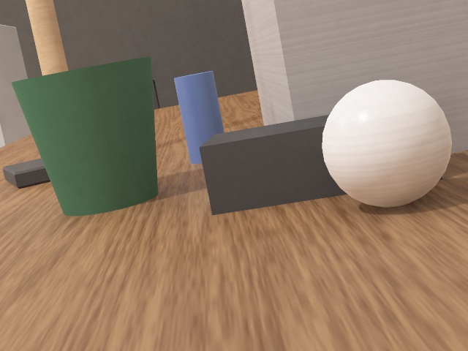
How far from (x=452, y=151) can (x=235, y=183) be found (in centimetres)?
13.9

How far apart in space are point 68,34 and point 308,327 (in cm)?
435.0

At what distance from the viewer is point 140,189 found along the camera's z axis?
46.6 cm

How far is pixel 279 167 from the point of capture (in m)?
0.383

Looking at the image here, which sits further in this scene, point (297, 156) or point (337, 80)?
point (337, 80)

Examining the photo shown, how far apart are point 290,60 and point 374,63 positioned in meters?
0.048

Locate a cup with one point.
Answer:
[95, 134]

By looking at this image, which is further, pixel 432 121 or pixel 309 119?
pixel 309 119

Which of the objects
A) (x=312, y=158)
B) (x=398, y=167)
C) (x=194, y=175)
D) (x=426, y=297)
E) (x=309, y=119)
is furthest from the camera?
(x=194, y=175)

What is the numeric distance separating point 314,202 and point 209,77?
0.241 m

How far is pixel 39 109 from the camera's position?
0.445 metres

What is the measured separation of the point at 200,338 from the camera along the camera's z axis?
0.221m

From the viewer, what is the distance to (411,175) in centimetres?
31.1

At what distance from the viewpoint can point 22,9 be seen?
4527mm

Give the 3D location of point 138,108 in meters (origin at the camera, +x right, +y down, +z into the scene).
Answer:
(-0.058, -0.041, 0.457)

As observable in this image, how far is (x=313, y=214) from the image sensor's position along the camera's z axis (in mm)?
351

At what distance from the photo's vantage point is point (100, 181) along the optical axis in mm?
453

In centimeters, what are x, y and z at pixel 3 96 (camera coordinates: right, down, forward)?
(-97.6, -33.6, 316.1)
